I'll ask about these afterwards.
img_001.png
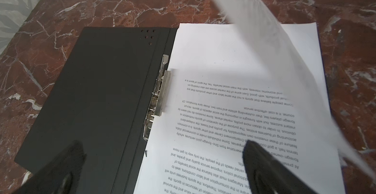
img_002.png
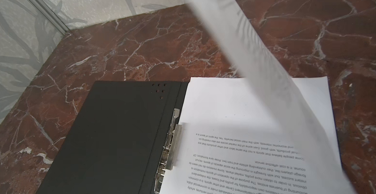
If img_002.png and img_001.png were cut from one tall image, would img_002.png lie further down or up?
up
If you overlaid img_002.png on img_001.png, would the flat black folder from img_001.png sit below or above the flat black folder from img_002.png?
above
